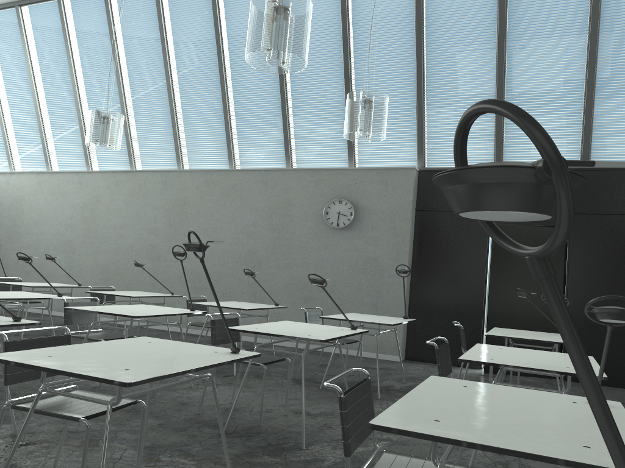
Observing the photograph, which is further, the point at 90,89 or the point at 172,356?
the point at 90,89

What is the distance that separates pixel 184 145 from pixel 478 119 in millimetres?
4599

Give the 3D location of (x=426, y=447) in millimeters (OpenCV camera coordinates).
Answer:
(731, 1366, 3456)

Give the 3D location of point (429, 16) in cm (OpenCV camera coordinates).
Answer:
(148, -276, 687)

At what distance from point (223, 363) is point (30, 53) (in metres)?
9.44

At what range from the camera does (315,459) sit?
10.1ft

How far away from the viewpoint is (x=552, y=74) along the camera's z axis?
6422mm

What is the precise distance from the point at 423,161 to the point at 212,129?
3.36 m

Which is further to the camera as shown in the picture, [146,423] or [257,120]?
[257,120]

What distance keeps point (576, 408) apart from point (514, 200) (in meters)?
1.74

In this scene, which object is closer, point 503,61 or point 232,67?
point 503,61

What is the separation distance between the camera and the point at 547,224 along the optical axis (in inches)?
260

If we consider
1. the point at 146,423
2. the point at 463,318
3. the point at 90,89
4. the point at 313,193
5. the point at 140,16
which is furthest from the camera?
the point at 90,89

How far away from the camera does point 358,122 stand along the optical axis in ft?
14.9

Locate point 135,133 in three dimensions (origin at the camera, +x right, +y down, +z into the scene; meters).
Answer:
(-2.97, -1.69, 9.09)

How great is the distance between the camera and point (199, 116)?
8.53 m

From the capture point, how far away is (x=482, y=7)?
6.61 m

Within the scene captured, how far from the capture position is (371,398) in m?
2.04

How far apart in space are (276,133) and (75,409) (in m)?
6.22

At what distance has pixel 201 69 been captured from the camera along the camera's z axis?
832 cm

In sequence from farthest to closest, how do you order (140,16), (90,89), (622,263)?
(90,89)
(140,16)
(622,263)

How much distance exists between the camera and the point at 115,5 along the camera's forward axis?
8681 millimetres

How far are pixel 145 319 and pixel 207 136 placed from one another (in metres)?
4.50
